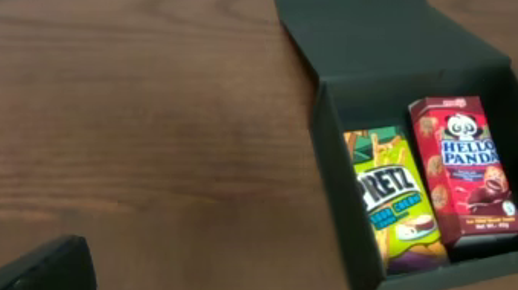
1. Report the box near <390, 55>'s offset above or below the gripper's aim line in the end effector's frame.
down: 119 mm
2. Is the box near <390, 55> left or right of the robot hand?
right
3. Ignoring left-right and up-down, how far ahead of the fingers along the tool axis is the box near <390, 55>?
about 394 mm
